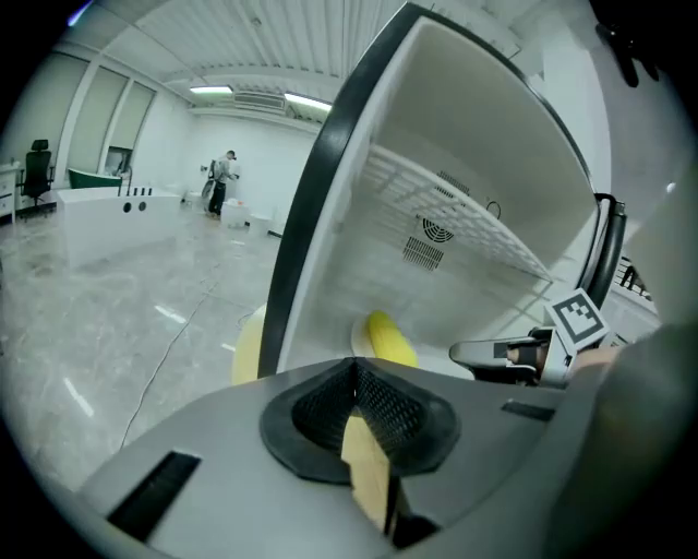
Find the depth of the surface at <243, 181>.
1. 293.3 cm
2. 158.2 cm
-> 1.
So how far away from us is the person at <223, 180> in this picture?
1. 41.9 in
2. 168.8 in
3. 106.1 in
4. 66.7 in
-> 3.
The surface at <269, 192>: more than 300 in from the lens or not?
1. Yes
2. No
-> 2.
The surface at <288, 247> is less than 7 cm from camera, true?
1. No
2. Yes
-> 1.
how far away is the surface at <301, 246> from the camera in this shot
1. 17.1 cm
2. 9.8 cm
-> 2.
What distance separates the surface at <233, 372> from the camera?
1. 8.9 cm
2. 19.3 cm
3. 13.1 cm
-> 2.
